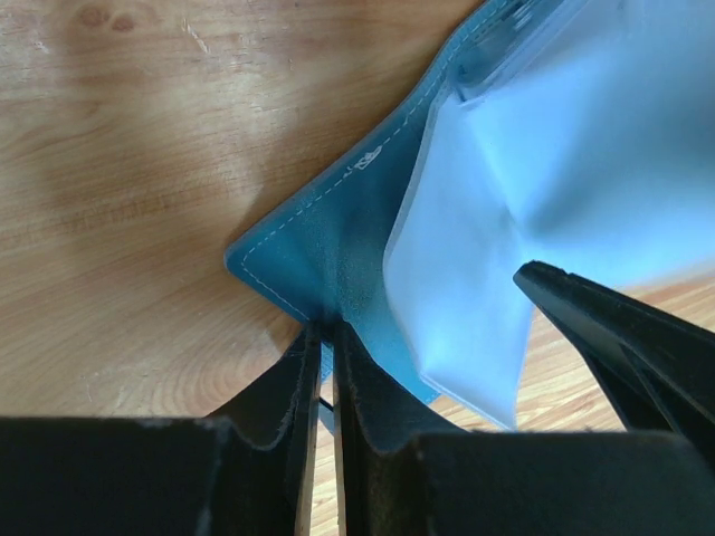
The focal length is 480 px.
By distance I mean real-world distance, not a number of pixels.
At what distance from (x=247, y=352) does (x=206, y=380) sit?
0.59 inches

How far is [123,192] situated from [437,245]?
0.084 meters

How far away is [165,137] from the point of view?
10.4 centimetres

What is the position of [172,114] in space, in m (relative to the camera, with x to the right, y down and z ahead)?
(-0.040, -0.033, 0.102)

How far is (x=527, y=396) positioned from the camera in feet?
0.778

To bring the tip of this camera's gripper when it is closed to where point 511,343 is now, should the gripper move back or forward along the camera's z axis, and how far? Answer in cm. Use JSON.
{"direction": "forward", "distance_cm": 2.5}

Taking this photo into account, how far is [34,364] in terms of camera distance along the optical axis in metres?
0.116

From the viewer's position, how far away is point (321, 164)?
124 millimetres

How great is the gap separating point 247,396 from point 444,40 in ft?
0.320

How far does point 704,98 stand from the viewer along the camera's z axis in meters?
0.146

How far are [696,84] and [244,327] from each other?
14.8 centimetres

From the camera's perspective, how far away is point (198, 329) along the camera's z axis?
133mm

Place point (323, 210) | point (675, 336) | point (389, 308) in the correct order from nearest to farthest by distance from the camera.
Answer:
point (675, 336), point (323, 210), point (389, 308)

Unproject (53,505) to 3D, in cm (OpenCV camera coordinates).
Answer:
(-1.9, 1.5, 2.8)

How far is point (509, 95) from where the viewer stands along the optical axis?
124 millimetres

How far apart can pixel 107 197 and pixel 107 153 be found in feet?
0.033

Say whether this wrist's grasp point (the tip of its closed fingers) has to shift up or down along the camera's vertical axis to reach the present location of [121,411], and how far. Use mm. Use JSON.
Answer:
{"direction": "down", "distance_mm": 22}

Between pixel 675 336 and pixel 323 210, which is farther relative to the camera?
pixel 323 210

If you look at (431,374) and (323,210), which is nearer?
(323,210)

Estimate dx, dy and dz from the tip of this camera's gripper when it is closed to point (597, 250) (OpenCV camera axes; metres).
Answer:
(0.087, -0.025, 0.012)

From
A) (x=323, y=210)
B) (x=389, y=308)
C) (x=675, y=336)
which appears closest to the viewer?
(x=675, y=336)

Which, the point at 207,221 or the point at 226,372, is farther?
the point at 226,372

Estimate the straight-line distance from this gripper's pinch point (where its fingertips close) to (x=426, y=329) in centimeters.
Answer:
3.1

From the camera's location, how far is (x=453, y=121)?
125 mm

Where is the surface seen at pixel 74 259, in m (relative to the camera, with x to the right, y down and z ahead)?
(-0.066, -0.002, 0.108)

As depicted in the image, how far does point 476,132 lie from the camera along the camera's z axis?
13.0 cm

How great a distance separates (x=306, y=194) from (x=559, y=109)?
70mm
